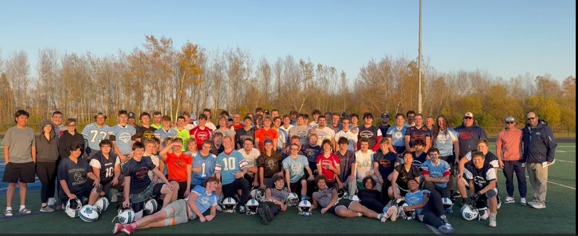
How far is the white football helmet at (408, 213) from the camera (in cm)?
600.0
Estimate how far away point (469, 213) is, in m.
5.918
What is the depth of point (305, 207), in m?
6.340
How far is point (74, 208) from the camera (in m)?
6.094
